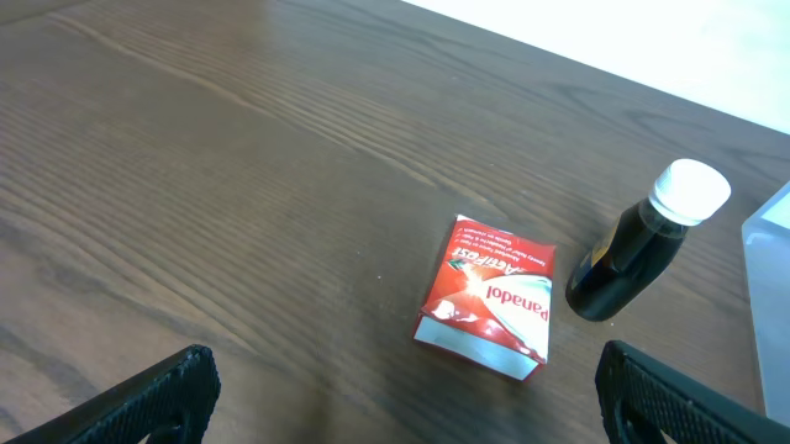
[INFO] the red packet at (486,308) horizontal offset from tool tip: 50 mm right
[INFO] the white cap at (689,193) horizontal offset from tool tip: 145 mm right
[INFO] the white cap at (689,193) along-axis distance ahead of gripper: 113 mm
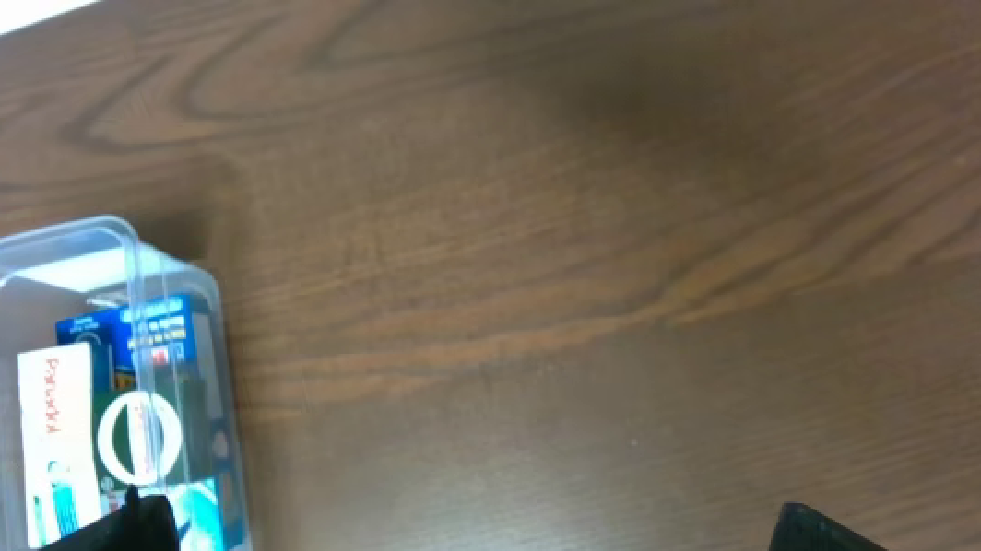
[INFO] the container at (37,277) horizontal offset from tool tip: 283 mm left
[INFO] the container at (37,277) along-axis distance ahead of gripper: 289 mm
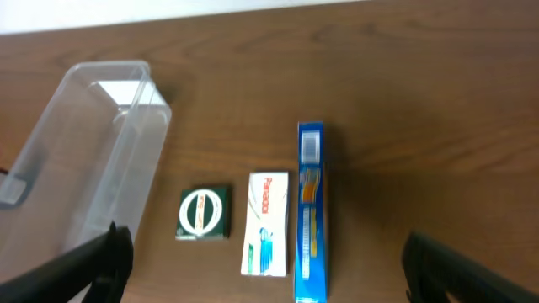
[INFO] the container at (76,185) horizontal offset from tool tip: 294 mm left
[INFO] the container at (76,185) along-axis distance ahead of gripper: 280 mm
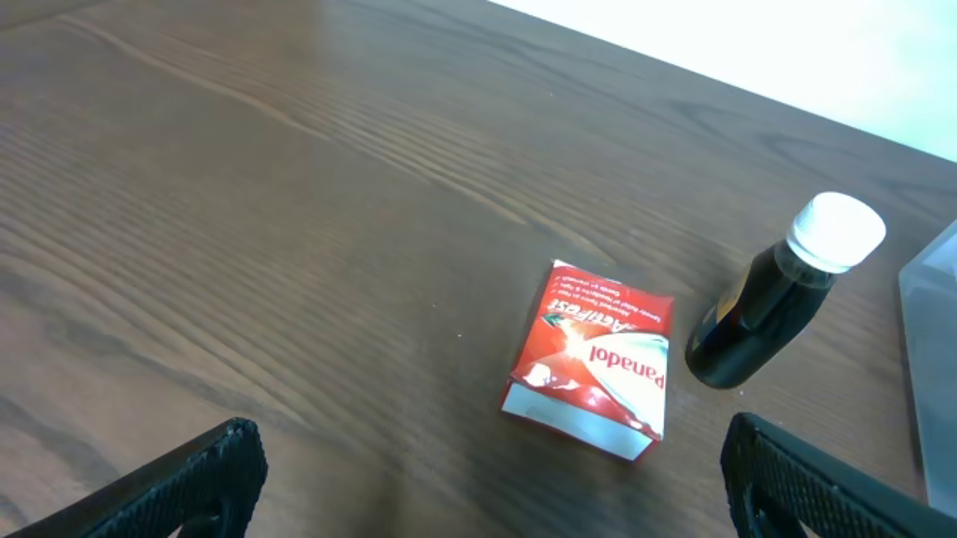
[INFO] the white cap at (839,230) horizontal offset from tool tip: 147 mm right
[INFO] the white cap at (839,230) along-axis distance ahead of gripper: 113 mm
